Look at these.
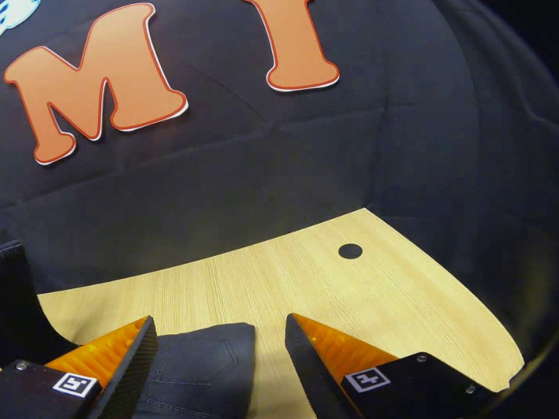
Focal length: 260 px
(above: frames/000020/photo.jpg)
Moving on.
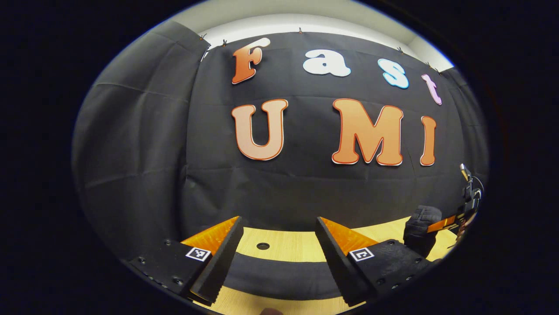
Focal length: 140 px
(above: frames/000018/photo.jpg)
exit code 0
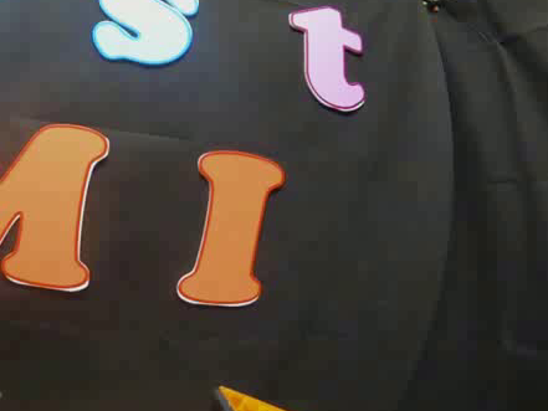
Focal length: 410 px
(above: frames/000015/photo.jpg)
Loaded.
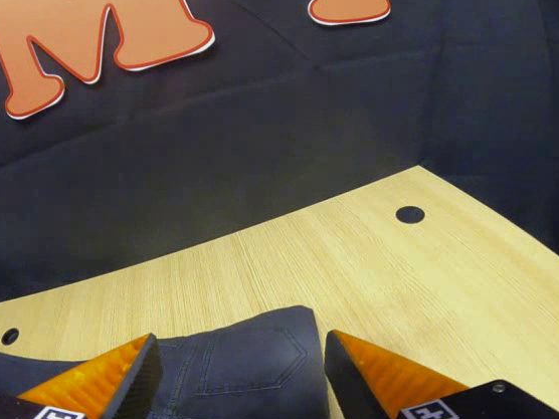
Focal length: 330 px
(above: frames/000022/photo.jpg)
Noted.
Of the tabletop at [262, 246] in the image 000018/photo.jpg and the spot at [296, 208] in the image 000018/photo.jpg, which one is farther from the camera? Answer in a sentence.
It's the spot at [296, 208] in the image 000018/photo.jpg.

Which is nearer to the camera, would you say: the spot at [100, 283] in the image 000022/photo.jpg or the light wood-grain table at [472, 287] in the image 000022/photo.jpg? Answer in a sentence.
I'd say the light wood-grain table at [472, 287] in the image 000022/photo.jpg.

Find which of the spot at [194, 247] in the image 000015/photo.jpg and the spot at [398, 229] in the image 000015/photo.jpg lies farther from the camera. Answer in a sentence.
The spot at [398, 229] in the image 000015/photo.jpg is further away.

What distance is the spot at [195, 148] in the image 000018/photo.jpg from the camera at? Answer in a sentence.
I'd estimate 63.8 centimetres.

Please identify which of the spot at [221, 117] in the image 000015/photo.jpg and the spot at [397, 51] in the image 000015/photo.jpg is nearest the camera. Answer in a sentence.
It looks like the spot at [221, 117] in the image 000015/photo.jpg is nearer.

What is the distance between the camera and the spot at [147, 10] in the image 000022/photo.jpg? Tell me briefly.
Estimated at 33.9 centimetres.

